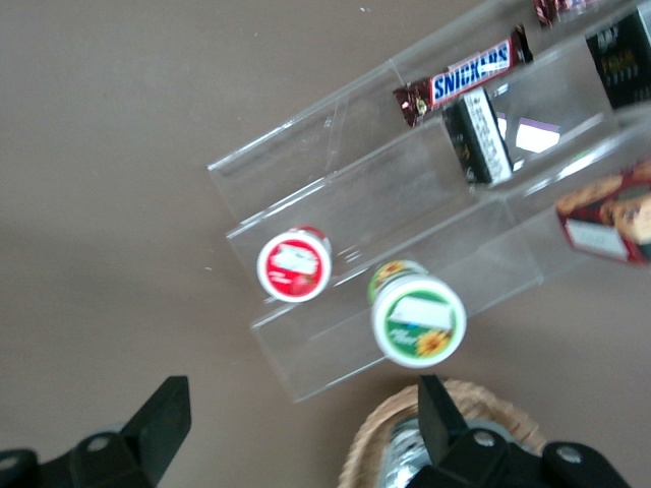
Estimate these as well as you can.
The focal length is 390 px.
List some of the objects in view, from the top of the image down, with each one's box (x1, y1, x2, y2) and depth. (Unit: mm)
- clear acrylic display stand: [209, 0, 651, 401]; 456 mm
- chocolate bar: [394, 25, 533, 126]; 405 mm
- red cookie box: [555, 159, 651, 265]; 243 mm
- wicker basket: [339, 379, 546, 488]; 454 mm
- silver foil package: [376, 418, 431, 488]; 421 mm

